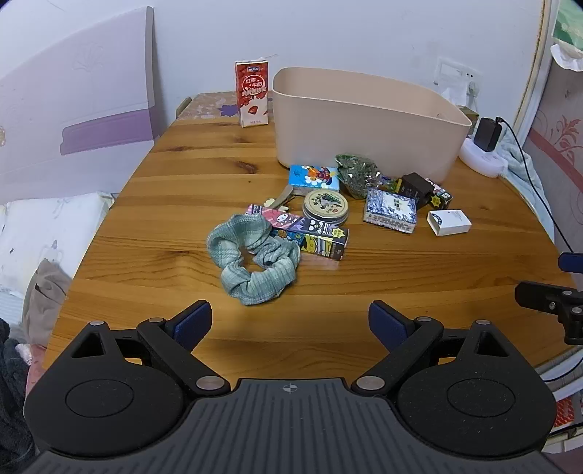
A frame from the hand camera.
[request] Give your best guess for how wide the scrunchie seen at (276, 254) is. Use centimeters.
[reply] 8.0 centimeters
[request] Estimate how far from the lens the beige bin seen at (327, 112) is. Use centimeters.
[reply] 30.1 centimeters
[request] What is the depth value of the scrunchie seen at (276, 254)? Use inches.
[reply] 9.7 inches
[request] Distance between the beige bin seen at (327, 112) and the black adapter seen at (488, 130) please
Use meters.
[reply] 0.395 meters
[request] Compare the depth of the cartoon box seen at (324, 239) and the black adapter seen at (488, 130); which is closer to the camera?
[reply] The cartoon box
